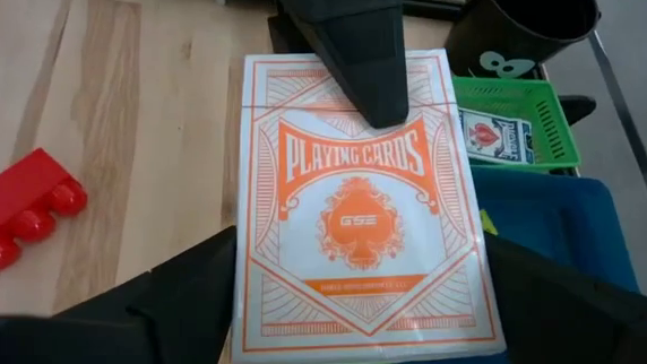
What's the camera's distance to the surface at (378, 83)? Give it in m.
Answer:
0.108
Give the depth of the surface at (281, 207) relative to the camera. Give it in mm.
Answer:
100
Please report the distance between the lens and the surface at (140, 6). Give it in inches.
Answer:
17.0
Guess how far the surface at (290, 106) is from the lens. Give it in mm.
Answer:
113
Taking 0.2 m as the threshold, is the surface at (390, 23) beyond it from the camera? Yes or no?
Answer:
No.
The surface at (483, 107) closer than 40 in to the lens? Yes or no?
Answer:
Yes.
